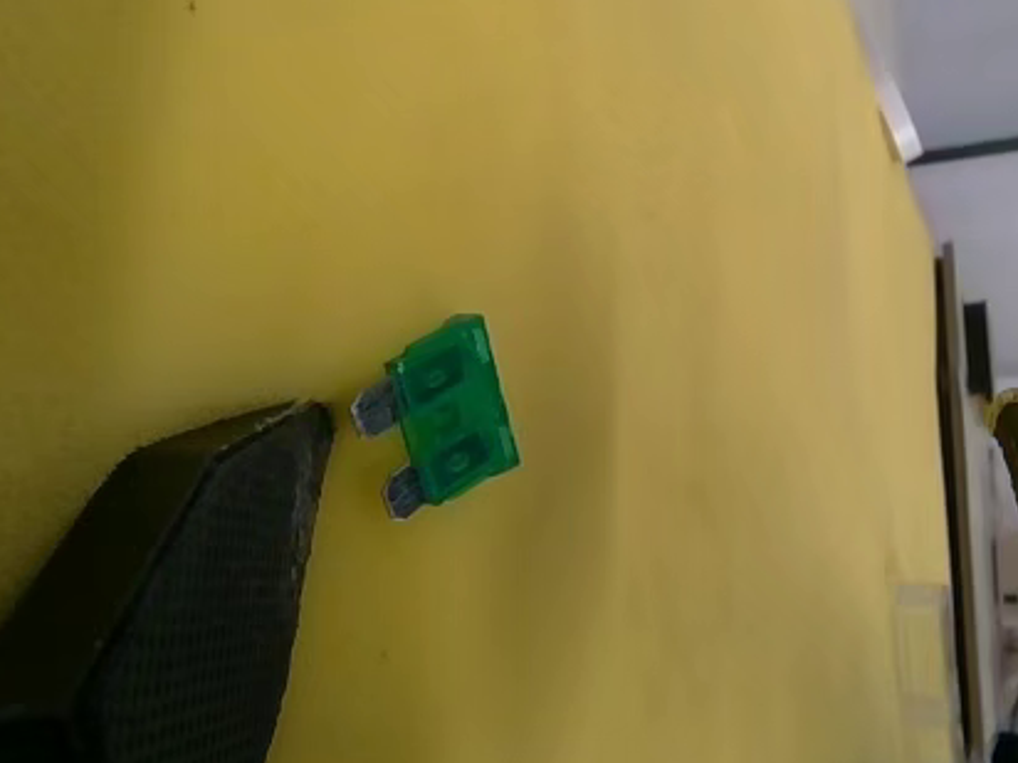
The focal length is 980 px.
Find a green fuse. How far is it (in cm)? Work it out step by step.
Location: (453, 416)
Endpoints: (408, 345), (466, 490)
Span in pixels = sqrt((466 - 408)^2 + (490 - 345)^2) = 156 px
Real span ≈ 1.7 cm
Depth = focal length * real span / span in pixels = 980 * 1.7 / 156 = 10.7 cm
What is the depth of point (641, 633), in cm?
16.8
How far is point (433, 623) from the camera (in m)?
0.12
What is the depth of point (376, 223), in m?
0.12
